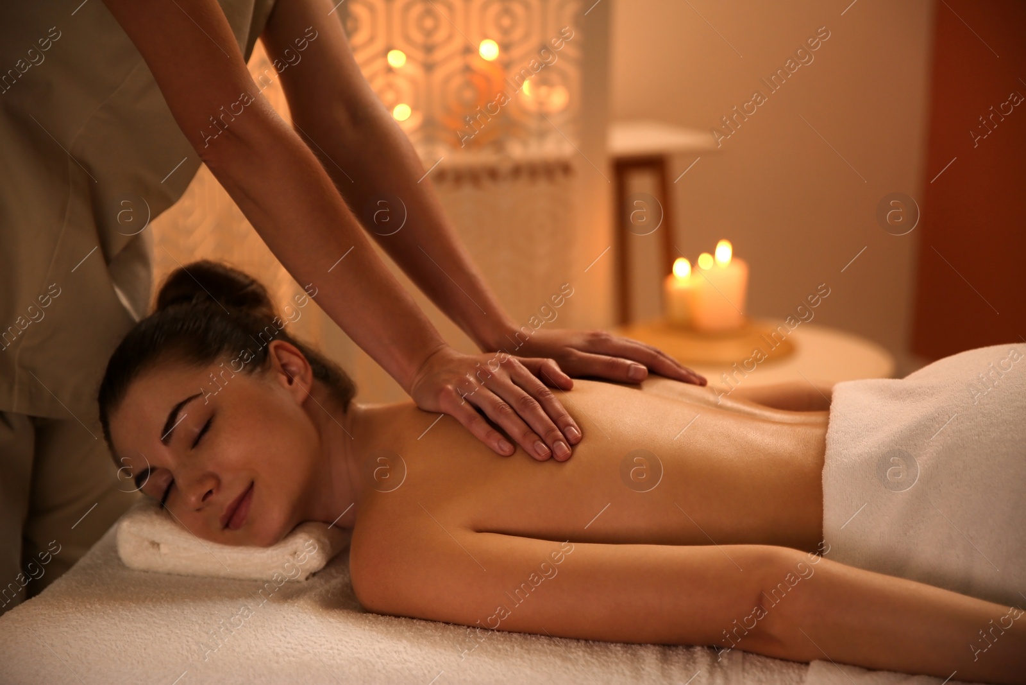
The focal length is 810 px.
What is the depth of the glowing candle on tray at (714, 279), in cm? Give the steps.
Edge pixels: (722, 239), (715, 331)
Physical size ≈ 22.4 cm
Size in pixels = √((722 − 715)² + (331 − 239)²) = 92 px
Depth = focal length × physical size / size in pixels = 810 × 22.4 / 92 = 197.2 cm
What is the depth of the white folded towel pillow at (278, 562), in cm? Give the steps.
Edge pixels: (116, 529), (329, 560)
Physical size ≈ 28.4 cm
Size in pixels = √((329 − 116)² + (560 − 529)²) = 215 px
Depth = focal length × physical size / size in pixels = 810 × 28.4 / 215 = 107.0 cm
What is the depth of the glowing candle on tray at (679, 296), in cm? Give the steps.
Edge pixels: (679, 257), (677, 325)
Physical size ≈ 17.1 cm
Size in pixels = √((679 − 677)² + (325 − 257)²) = 68 px
Depth = focal length × physical size / size in pixels = 810 × 17.1 / 68 = 203.7 cm
